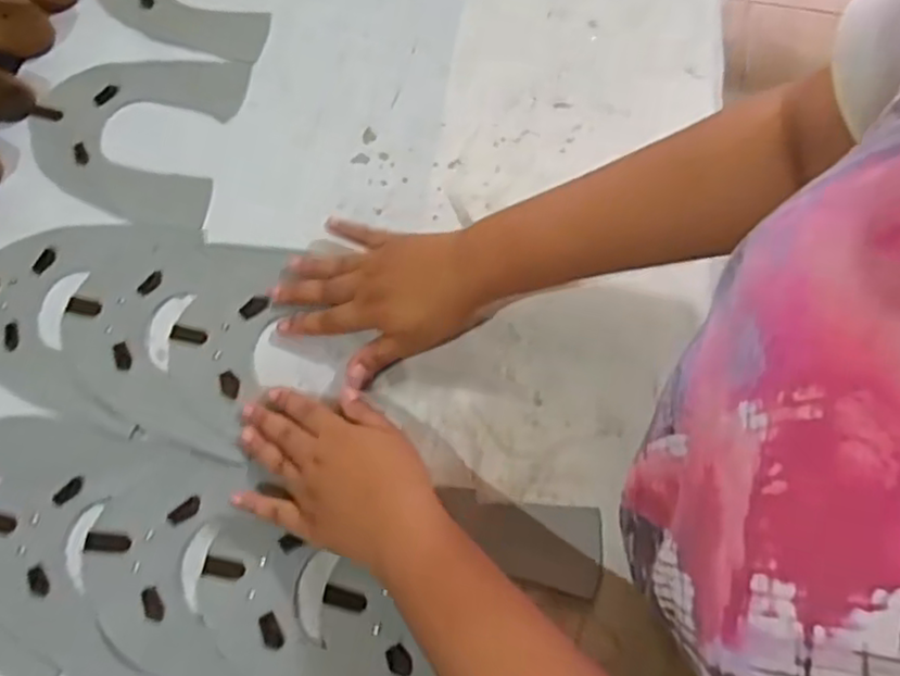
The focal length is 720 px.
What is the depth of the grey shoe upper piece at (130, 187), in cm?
58.1
